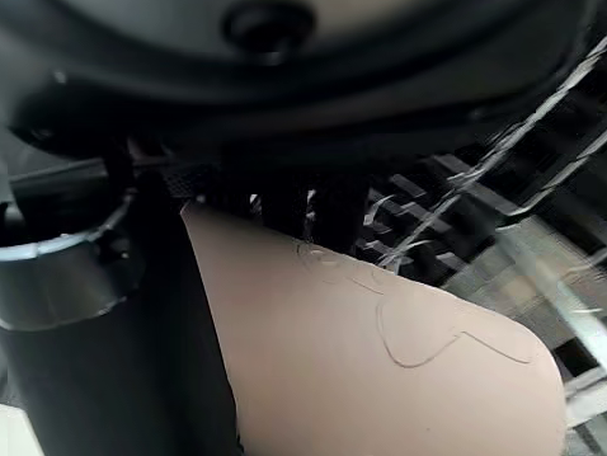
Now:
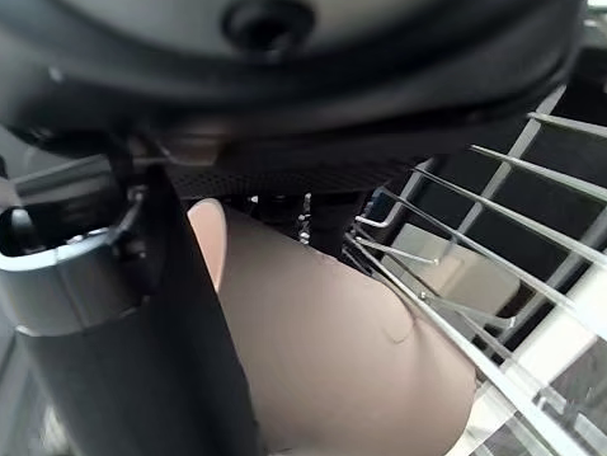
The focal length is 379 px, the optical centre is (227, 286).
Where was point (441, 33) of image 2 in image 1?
on the gripper
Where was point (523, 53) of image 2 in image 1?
on the gripper
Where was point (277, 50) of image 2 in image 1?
on the gripper
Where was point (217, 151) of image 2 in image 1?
on the gripper
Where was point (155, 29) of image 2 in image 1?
on the gripper
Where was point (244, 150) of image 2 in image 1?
on the gripper
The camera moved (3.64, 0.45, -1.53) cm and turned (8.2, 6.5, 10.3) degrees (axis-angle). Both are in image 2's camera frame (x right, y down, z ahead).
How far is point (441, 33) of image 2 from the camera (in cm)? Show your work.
Match in image 1: it moves with the camera, so can't triangulate
Depth ~ 4.2 cm
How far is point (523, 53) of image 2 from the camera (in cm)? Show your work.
Match in image 1: it moves with the camera, so can't triangulate
Depth ~ 4.5 cm
